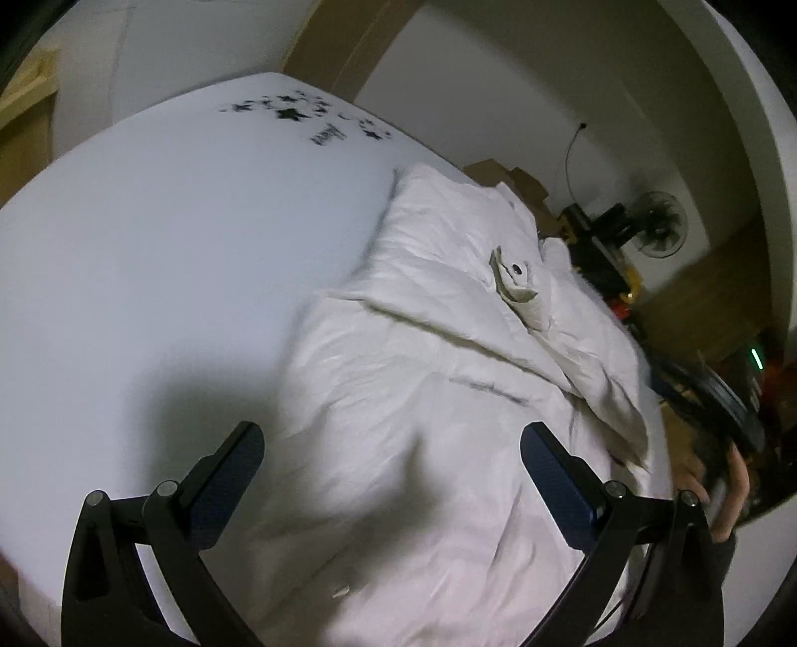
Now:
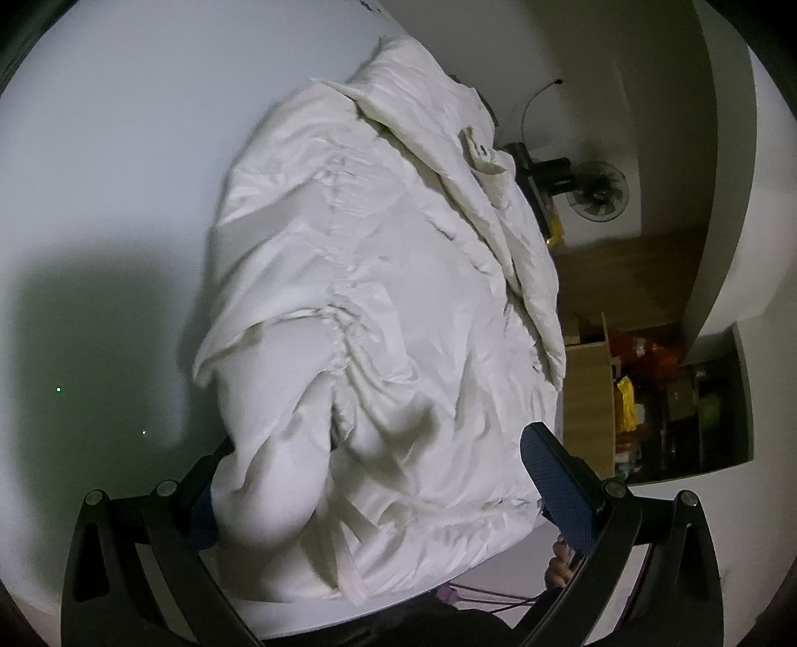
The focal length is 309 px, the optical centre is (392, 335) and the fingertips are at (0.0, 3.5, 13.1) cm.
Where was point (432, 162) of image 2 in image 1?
[450, 330]
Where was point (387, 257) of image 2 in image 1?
[408, 449]
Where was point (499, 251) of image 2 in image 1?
[548, 375]
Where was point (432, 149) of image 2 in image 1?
[445, 320]
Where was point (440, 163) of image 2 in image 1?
[458, 329]
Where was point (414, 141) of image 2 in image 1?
[426, 319]
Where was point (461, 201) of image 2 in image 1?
[493, 349]
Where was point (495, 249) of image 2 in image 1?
[543, 374]
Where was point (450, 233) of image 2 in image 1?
[488, 382]
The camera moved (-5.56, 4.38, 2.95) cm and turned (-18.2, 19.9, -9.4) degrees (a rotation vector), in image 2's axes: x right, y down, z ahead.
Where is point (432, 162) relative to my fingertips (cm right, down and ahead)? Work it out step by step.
In image 1: (450, 330)
Lens distortion: large, but it mostly cancels out here
Corrected for the turn = (450, 330) rotated by (18.2, -19.9, 9.4) degrees = (350, 229)
Shift in x = 350 − 432 = -82 px
Pixels from centre = 350 − 392 = -42 px
Depth = (focal length × move right − pixels from centre × move ahead) / shift = (309 × (-5.56) − (-42) × 2.95) / (-82) = (-1718.04 − (-123.9)) / (-82) = -1594.14 / (-82) = 19.4 cm
Right of the camera ≈ 2.9 cm
Down from the camera ≈ -12.3 cm
Offset = (right, down, depth) − fingertips = (2.9, -12.3, 19.4) − (0.0, 3.5, 13.1) = (2.9, -15.8, 6.3) cm
Would the fingertips close on that exact spot? no
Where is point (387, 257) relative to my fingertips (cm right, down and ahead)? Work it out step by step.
In image 1: (408, 449)
Lens distortion: small
Corrected for the turn = (408, 449) rotated by (18.2, -19.9, 9.4) degrees = (289, 341)
Shift in x = 289 − 387 = -98 px
Pixels from centre = 289 − 392 = -103 px
Depth = (focal length × move right − pixels from centre × move ahead) / shift = (309 × (-5.56) − (-103) × 2.95) / (-98) = (-1718.04 − (-303.85)) / (-98) = -1414.19 / (-98) = 14.4 cm
Right of the camera = (x − centre x) × depth / focal length = (387 − 392) × 14.4 / 309 = -0.2 cm
Down from the camera = (y − centre y) × depth / focal length = (257 − 335) × 14.4 / 309 = -3.6 cm
Offset = (right, down, depth) − fingertips = (-0.2, -3.6, 14.4) − (0.0, 3.5, 13.1) = (-0.2, -7.1, 1.3) cm
Would the fingertips close on that exact spot? no
